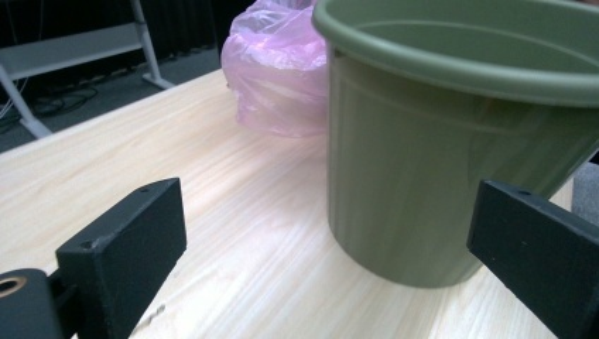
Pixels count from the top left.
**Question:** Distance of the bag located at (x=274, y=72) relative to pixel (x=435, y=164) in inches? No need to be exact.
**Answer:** 9

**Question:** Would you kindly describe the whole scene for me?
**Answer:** A green bucket-like container stands on a light wood-grain table, with a crumpled pink translucent plastic bag behind it. Two dark gripper fingers reach in from the left and right edges. A dark floor with cables and a pale metal frame can be seen in the background.

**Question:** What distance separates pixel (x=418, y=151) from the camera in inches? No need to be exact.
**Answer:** 7

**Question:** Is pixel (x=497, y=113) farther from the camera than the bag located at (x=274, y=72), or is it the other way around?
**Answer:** bag located at (x=274, y=72)

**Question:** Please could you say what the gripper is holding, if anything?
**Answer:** It doesn't appear to be holding anything.

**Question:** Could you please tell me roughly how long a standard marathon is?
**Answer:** A standard marathon is about 42.2 kilometres long.

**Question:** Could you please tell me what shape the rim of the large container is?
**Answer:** The rim of the container is round.

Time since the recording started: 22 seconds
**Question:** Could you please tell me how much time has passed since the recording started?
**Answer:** 22 seconds have passed since the recording started.

